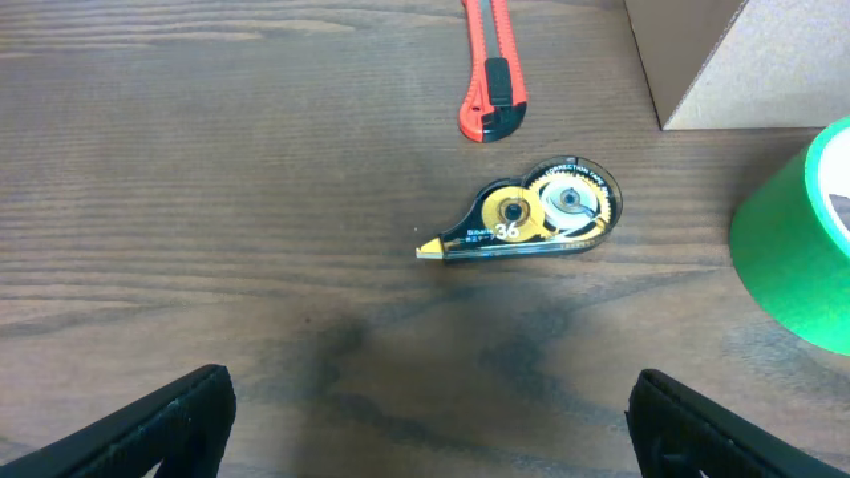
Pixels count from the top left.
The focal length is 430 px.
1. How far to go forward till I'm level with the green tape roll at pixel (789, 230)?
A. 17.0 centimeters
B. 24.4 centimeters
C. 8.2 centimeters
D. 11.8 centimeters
C
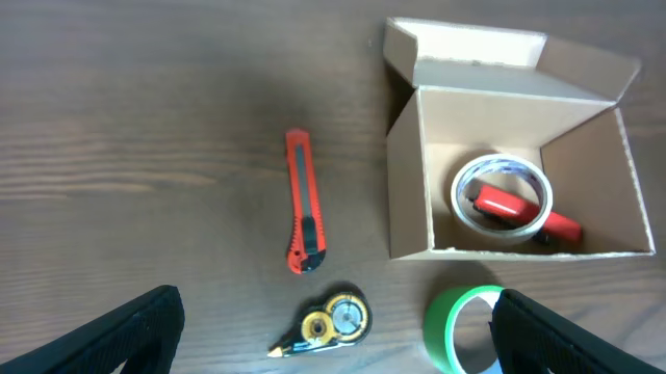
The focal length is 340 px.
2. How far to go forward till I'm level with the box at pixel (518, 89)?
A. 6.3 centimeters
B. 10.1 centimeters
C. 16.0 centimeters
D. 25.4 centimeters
D
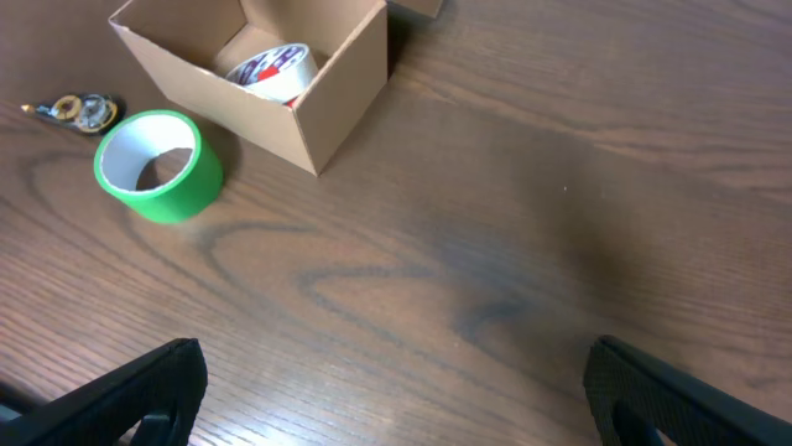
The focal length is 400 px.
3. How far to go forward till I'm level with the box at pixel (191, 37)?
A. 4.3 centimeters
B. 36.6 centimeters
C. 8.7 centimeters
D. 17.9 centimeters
B
